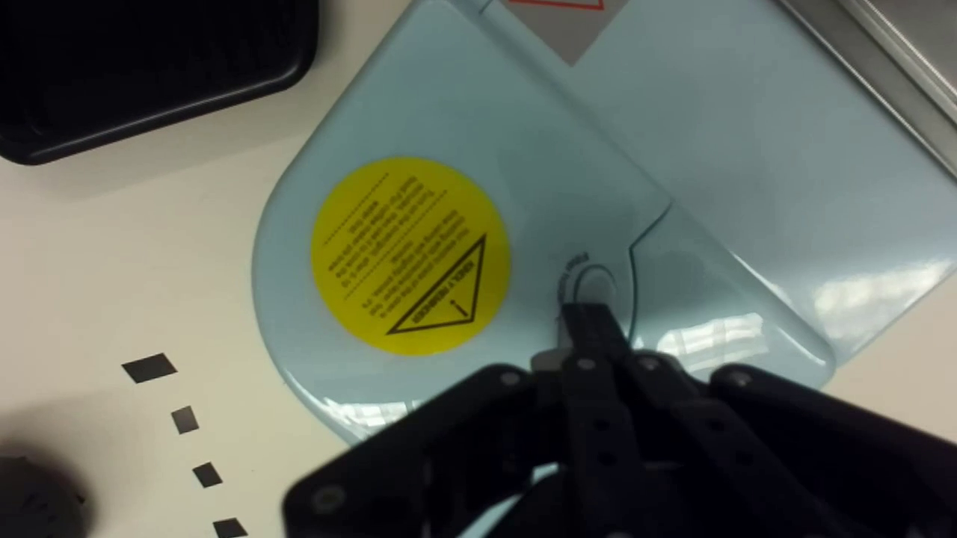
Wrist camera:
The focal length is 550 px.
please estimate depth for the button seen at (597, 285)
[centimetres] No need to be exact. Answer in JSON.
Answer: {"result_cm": 18}
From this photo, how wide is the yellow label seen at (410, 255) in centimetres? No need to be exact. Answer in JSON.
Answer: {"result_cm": 7}
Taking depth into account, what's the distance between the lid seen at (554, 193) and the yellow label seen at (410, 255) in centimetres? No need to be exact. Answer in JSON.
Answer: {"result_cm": 5}
